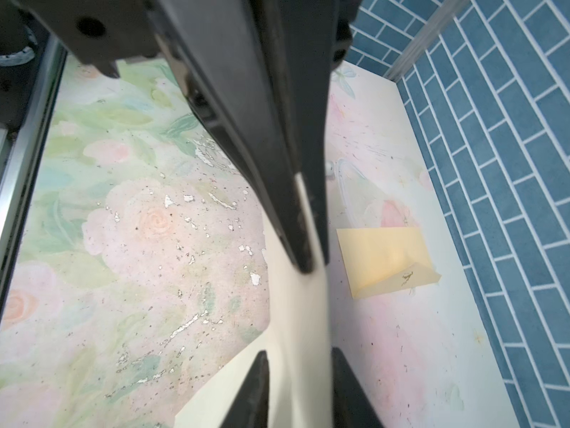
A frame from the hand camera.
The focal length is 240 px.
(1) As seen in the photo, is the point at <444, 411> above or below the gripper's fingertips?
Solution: In the photo, the point at <444, 411> is below the gripper's fingertips.
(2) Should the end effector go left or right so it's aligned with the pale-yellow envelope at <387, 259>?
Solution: Right, as far as I can tell.
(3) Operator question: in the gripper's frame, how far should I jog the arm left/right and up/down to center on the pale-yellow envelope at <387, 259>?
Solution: You'd move 16.9 centimetres to the right and 16.4 centimetres down.
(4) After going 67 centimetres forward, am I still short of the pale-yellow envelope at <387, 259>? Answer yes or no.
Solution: no
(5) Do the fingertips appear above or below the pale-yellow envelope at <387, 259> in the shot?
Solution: In the shot, the fingertips are below the pale-yellow envelope at <387, 259>.
